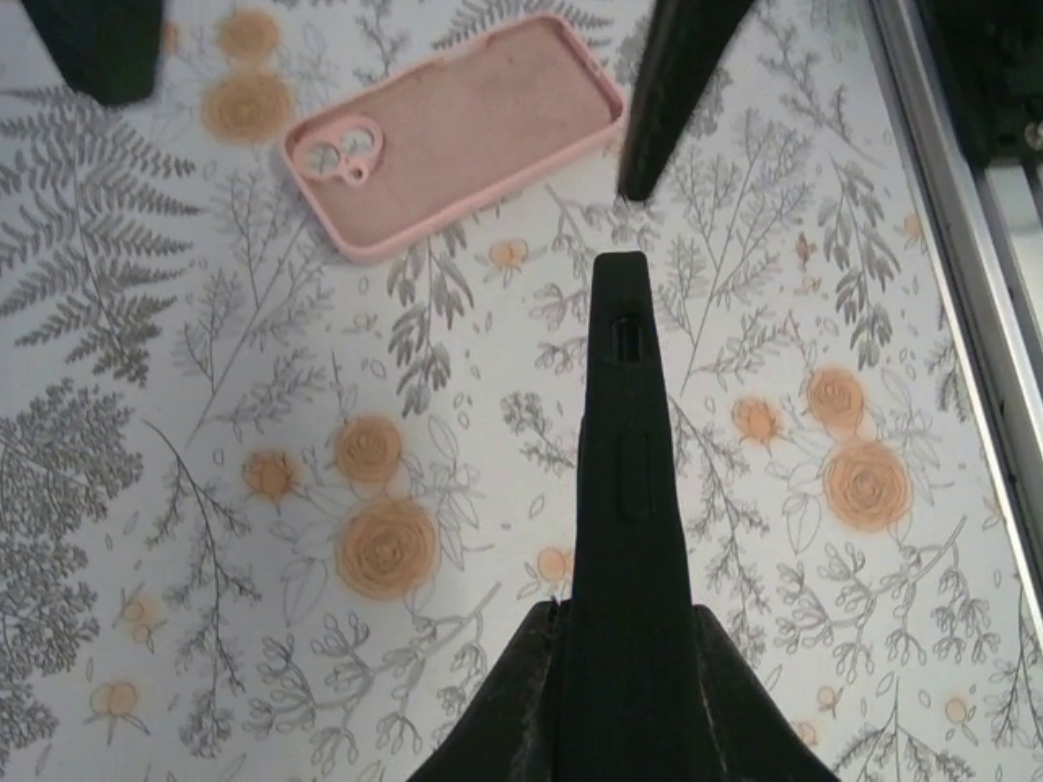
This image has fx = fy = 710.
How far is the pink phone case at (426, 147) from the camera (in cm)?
34.4
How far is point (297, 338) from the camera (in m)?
0.30
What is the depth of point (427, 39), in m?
0.35
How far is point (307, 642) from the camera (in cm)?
26.4
